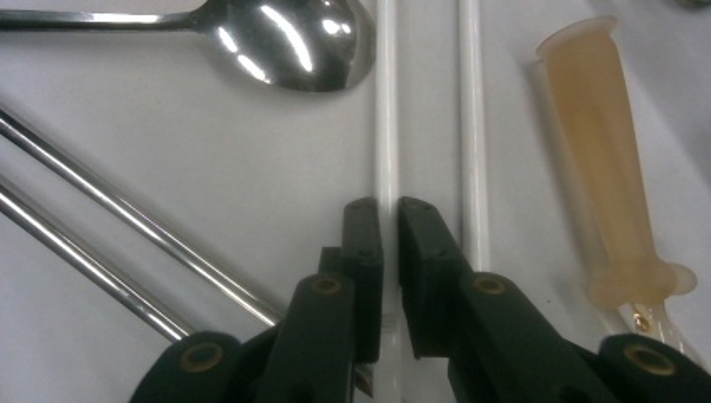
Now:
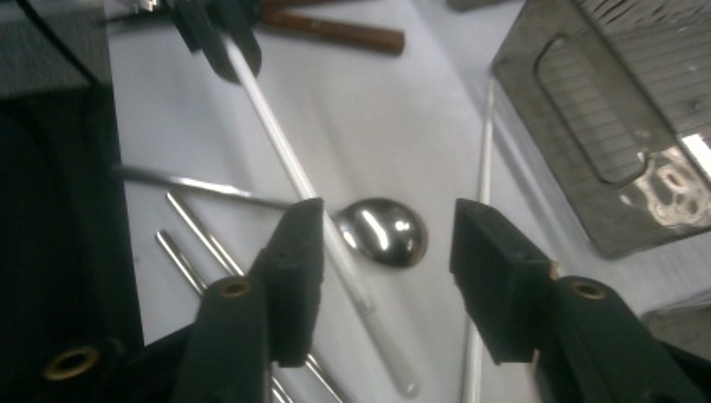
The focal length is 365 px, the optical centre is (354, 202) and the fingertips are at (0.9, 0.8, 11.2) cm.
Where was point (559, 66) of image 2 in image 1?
out of view
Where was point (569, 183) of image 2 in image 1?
out of view
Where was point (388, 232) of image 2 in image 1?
[311, 41]
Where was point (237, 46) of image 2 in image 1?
out of view
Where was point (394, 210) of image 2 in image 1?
[320, 3]
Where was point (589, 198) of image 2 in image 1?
out of view
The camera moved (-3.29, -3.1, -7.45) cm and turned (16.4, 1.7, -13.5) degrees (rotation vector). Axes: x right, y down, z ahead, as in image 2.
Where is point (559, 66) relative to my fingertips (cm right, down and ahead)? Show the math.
Match in image 1: out of view, so can't triangulate
Depth ≈ 19.5 cm
Right of the camera ≈ 11.1 cm
Down from the camera ≈ -7.4 cm
Offset = (right, down, depth) - fingertips = (11.1, -7.4, 19.5) - (0.9, 0.8, 11.2) = (10.2, -8.2, 8.3) cm
Between the fingers? no
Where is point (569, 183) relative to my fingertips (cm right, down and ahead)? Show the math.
Match in image 1: out of view, so can't triangulate
Depth ≈ 21.1 cm
Right of the camera = (x - centre x) · depth / focal length = (569 - 354) · 21.1 / 365 = 12.4 cm
Down from the camera = (y - centre y) · depth / focal length = (183 - 202) · 21.1 / 365 = -1.1 cm
Offset = (right, down, depth) - fingertips = (12.4, -1.1, 21.1) - (0.9, 0.8, 11.2) = (11.5, -1.9, 9.9) cm
Between the fingers? no
